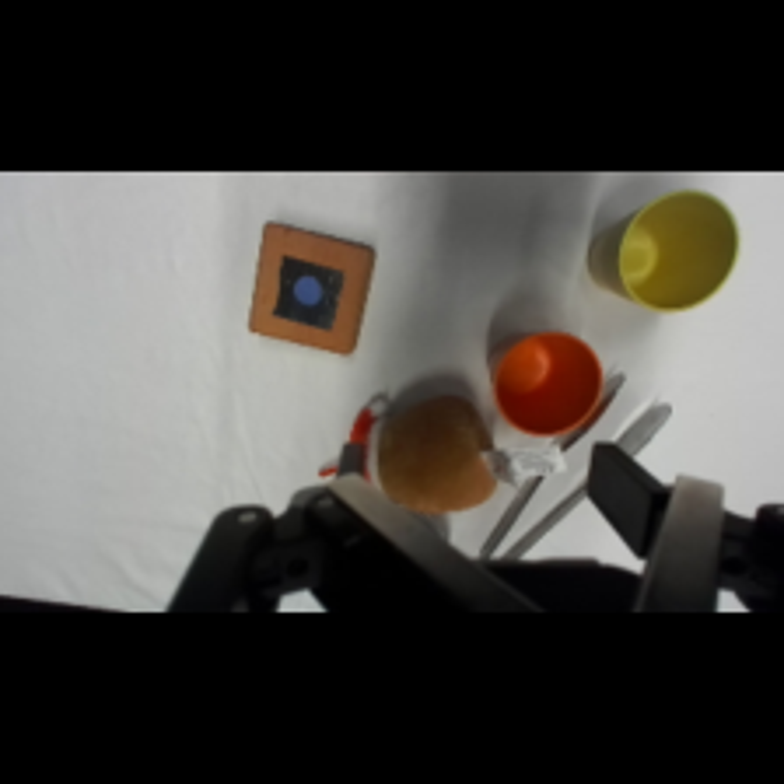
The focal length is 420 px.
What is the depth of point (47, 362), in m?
0.397
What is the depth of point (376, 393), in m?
0.399
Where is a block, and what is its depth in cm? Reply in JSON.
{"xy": [313, 288], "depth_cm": 34.1}
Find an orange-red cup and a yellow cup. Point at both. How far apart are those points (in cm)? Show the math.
Orange-red cup: pixel (547, 379), depth ≈ 38.1 cm
Yellow cup: pixel (666, 250), depth ≈ 35.3 cm
Difference across the image ≈ 13.9 cm
Depth difference = 38.1 − 35.3 = 2.8 cm
Straight-line distance = √(difference across the image² + depth difference²) = √(13.9² + 2.8²) = 14.2 cm
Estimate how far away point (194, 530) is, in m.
0.439
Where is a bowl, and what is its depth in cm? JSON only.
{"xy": [435, 453], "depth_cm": 34.7}
